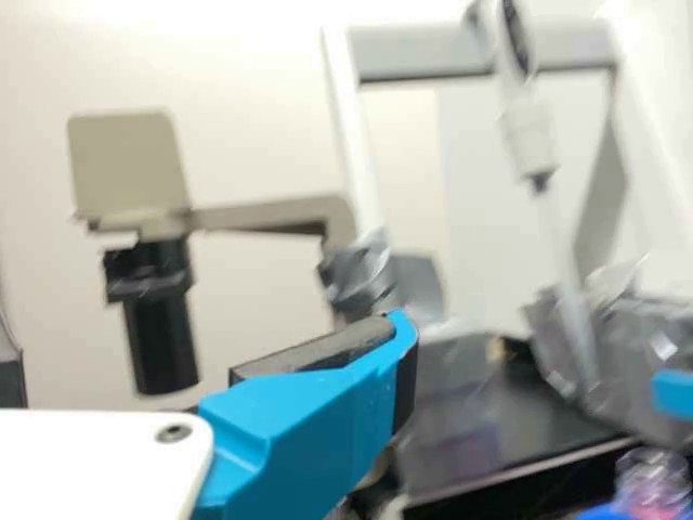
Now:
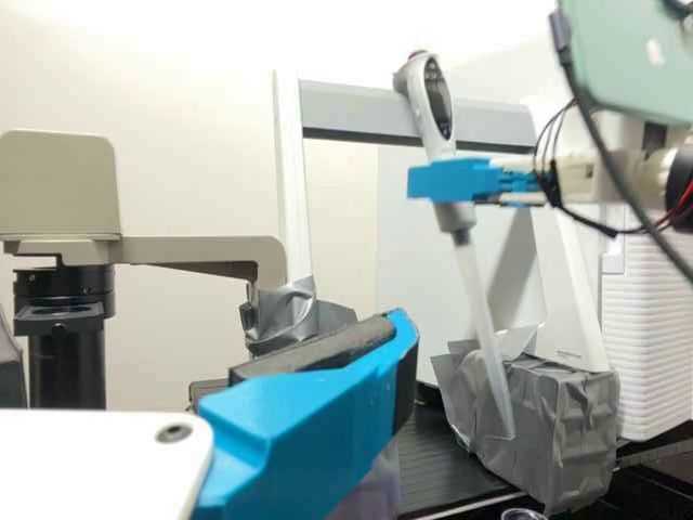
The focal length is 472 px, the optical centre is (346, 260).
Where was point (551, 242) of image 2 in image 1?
[648, 164]
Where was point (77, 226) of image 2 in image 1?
[151, 202]
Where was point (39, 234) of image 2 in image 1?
[117, 213]
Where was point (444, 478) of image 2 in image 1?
[546, 427]
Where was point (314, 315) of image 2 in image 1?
[391, 268]
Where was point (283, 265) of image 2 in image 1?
[352, 221]
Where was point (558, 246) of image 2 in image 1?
[657, 168]
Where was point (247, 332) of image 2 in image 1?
[327, 289]
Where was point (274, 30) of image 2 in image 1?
out of view
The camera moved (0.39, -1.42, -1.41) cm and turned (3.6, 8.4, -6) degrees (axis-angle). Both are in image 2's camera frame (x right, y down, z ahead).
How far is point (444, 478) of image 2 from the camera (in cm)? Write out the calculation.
Same point in image 1: (546, 427)
Lens distortion: small
Without the rotation = (546, 427) rotated by (-3.6, -8.4, 6) degrees = (453, 469)
Shift in x = 453 - 444 = 9 px, too small to triangulate
Depth ≈ 48.5 cm
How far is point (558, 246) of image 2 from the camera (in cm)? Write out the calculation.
Same point in image 1: (657, 168)
Lens distortion: small
Without the rotation = (657, 168) rotated by (-3.6, -8.4, 6) degrees = (570, 231)
Shift in y = 231 - 246 = -15 px
Pixels from centre = 231 - 260 = -29 px
Depth = (focal length × move down - pixels from centre × move ahead) / shift = (472 × (-1.42) - (-29) × (-1.41)) / (-15) = (-670.24 - 40.89) / (-15) = -711.13 / (-15) = 47.4 cm
